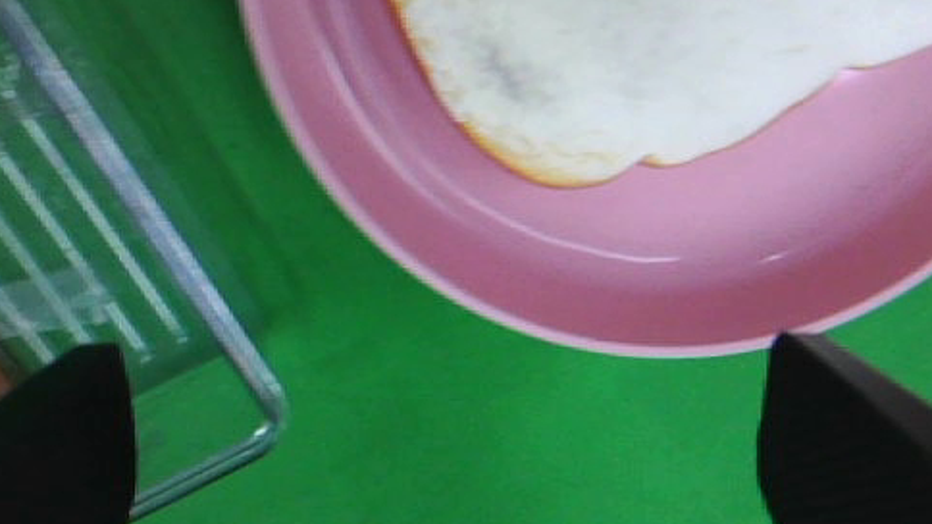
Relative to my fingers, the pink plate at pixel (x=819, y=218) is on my right.
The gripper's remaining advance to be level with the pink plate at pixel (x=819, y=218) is 13 cm.
